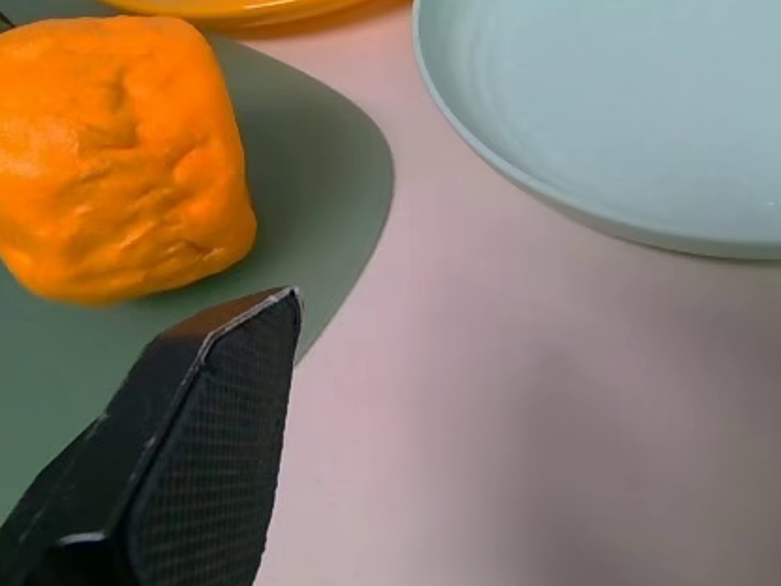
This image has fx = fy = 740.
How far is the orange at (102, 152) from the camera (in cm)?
16.5
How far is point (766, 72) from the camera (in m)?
0.219
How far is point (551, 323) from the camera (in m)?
0.179
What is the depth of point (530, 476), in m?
0.157
